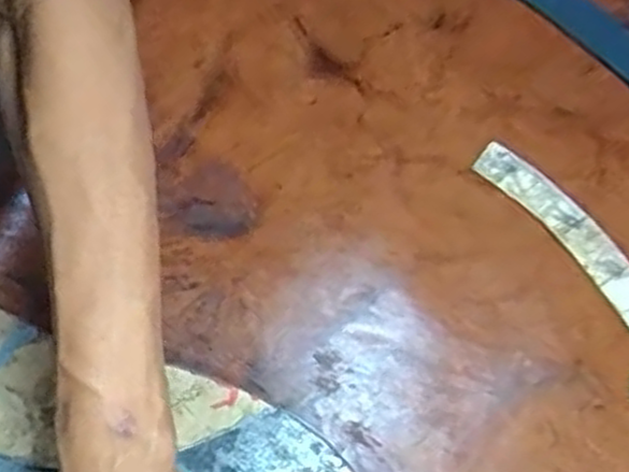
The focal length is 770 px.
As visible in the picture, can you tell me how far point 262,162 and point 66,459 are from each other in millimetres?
241

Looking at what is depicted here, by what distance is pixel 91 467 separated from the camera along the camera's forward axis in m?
0.332

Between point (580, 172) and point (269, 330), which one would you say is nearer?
point (269, 330)

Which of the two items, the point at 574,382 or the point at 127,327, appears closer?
the point at 127,327

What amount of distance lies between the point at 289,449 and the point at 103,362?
153 millimetres

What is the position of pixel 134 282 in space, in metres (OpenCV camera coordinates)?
(-0.081, 0.020, 0.340)

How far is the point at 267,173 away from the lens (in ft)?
1.656

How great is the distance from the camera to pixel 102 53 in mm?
328

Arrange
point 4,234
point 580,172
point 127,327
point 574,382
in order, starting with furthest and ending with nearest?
point 580,172
point 574,382
point 4,234
point 127,327

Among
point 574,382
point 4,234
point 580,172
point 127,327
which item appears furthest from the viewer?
point 580,172

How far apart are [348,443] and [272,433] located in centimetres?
4.4

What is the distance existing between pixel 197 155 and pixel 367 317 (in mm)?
150

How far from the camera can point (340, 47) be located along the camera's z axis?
21.78 inches

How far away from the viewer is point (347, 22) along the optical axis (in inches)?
22.13

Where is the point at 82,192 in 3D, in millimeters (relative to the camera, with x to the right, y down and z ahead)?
(-101, -19, 326)

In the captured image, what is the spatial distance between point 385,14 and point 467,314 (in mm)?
216

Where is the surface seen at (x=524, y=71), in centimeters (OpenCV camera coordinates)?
(13.2, -10.7, 57.8)

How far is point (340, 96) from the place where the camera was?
53.9 cm

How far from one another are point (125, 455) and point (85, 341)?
0.181 ft

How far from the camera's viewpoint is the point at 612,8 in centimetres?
61.0

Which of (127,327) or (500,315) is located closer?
(127,327)

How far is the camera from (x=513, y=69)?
0.575m

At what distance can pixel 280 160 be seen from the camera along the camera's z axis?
0.512 m
